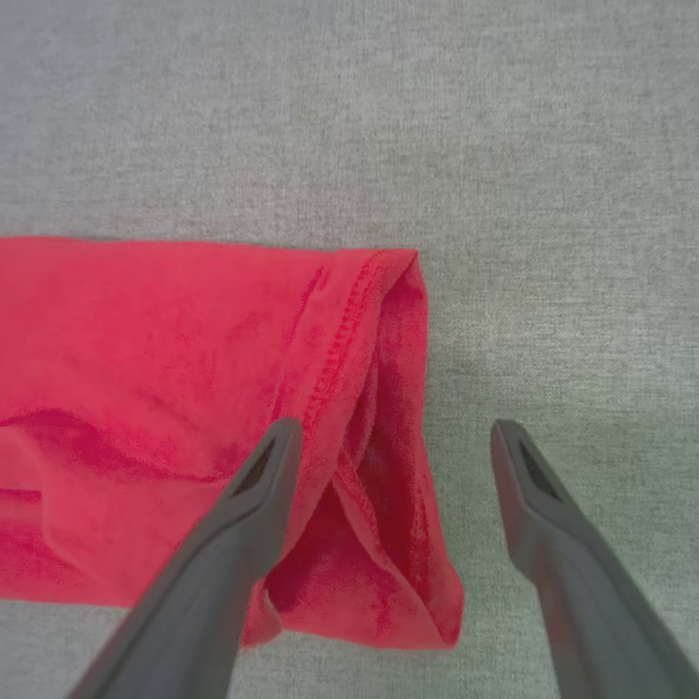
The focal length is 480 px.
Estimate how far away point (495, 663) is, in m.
0.138
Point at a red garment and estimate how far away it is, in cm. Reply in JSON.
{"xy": [34, 386], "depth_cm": 15.0}
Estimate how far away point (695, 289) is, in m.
0.141
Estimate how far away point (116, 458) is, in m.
0.146
